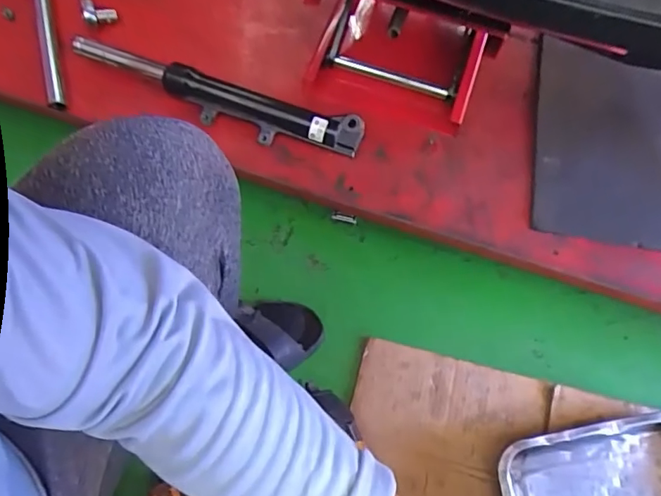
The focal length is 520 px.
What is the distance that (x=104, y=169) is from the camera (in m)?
0.33

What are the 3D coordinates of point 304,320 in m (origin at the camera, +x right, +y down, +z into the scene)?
(-0.038, 0.104, 0.756)

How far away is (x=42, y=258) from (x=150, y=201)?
8.3 centimetres

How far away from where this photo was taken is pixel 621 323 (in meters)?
0.80

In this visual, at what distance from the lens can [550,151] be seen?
73.0cm

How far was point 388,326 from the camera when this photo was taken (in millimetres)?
784

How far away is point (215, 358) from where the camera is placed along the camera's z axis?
11.66 inches

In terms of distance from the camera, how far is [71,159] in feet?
1.09

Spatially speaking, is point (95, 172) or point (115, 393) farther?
point (95, 172)

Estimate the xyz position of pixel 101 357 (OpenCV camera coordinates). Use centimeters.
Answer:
(-11.9, 5.7, 27.0)

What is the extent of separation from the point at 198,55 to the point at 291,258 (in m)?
0.34

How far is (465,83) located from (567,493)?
0.56 m

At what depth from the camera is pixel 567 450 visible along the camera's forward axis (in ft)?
2.31

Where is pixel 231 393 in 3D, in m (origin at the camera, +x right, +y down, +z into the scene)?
(-0.055, 0.082, 0.293)

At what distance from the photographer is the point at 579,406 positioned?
0.74 metres

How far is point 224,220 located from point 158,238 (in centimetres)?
6.0

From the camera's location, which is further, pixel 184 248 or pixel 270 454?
pixel 184 248

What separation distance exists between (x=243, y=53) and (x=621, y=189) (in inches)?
22.41

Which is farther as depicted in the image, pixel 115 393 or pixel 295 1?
pixel 295 1

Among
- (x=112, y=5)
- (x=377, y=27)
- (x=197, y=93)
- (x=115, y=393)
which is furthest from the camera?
(x=377, y=27)

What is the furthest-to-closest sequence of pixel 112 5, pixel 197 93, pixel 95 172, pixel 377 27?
pixel 377 27, pixel 112 5, pixel 197 93, pixel 95 172

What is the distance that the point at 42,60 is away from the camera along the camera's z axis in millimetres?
752

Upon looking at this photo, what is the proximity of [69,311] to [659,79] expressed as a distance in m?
0.83
